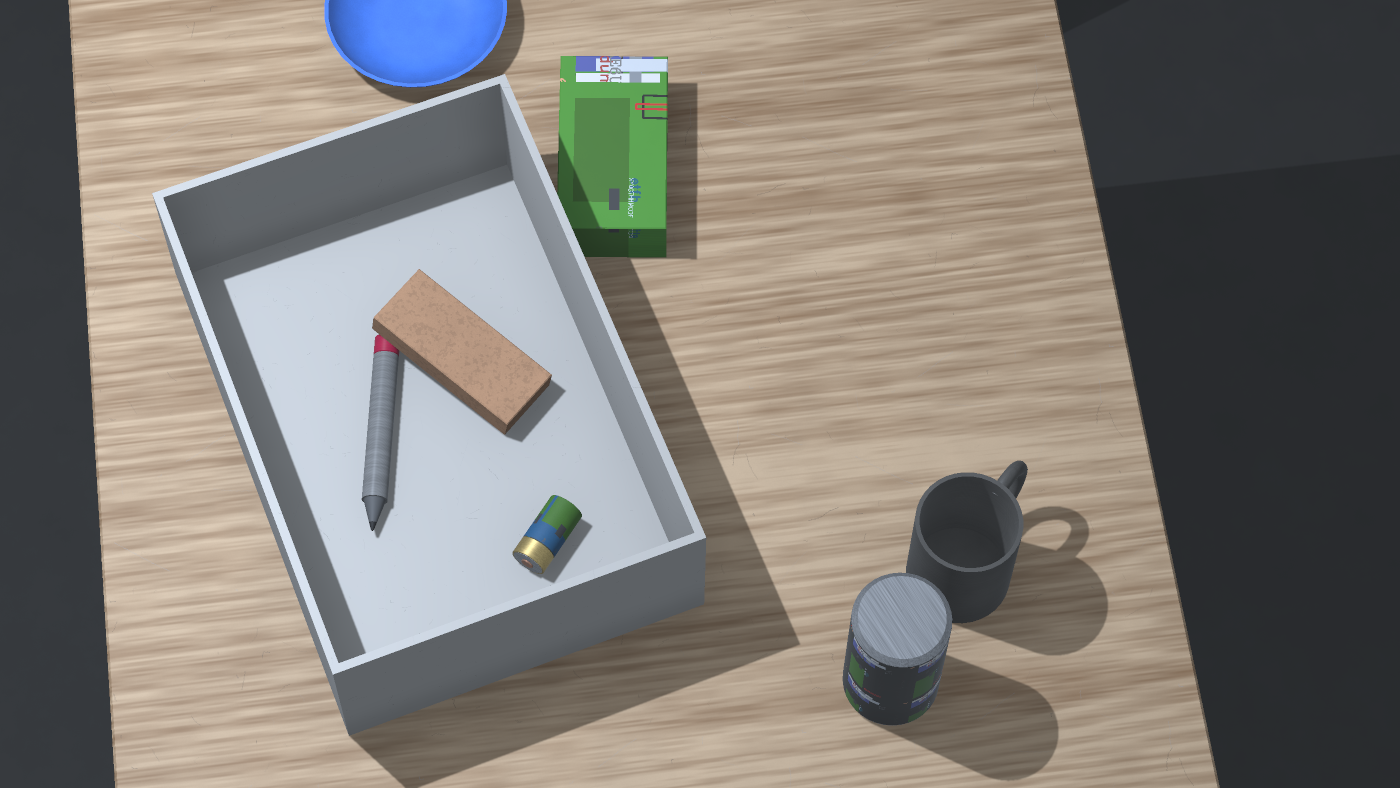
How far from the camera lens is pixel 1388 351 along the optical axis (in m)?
3.135

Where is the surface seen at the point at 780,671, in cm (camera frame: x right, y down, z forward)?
(5.5, 19.0, 225.5)

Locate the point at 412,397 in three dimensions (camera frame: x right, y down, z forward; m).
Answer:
(-0.204, 0.002, 2.336)

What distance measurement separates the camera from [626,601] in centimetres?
221.2

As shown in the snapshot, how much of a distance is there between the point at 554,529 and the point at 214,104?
439mm

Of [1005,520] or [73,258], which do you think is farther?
[73,258]

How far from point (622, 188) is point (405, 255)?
166mm

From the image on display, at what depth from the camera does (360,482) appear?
7.572 feet

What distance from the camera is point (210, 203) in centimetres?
230.2

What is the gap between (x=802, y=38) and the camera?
2.469 meters

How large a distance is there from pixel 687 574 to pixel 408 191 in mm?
384

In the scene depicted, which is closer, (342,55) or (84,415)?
(342,55)

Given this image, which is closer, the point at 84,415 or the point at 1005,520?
the point at 1005,520

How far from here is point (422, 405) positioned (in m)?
2.334

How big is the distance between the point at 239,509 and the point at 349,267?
201 millimetres

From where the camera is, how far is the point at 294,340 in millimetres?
2354

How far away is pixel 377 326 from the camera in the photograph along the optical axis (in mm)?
2325
